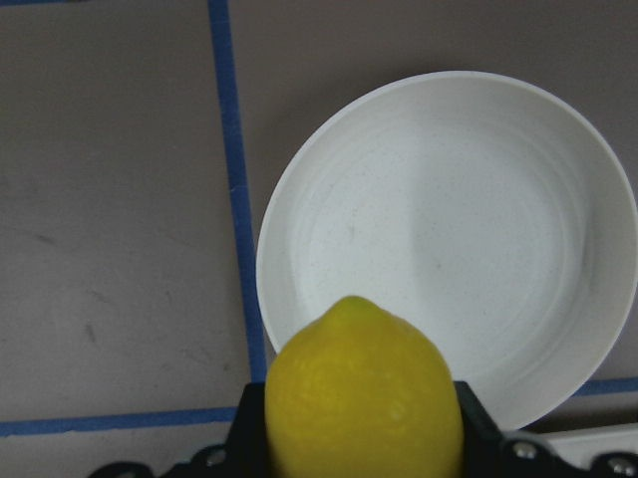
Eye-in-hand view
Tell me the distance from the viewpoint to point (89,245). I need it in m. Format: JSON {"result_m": 0.272}
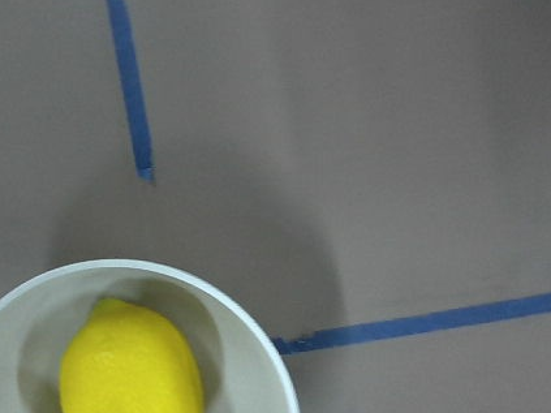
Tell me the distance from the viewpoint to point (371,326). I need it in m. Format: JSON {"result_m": 0.313}
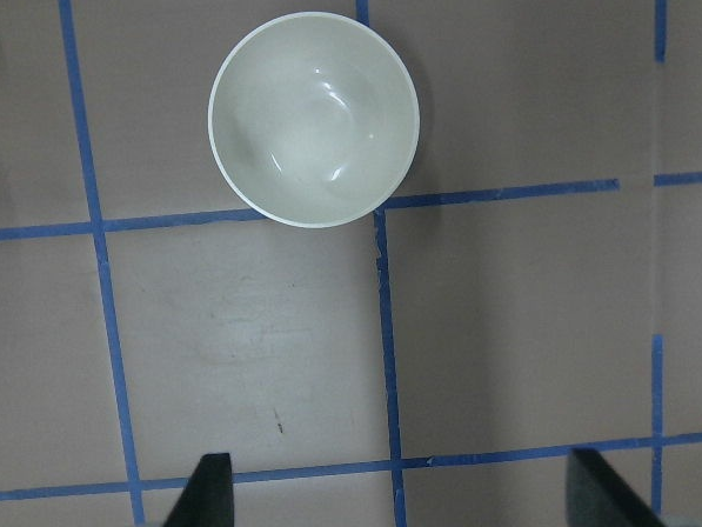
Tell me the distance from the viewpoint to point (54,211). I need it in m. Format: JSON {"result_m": 0.463}
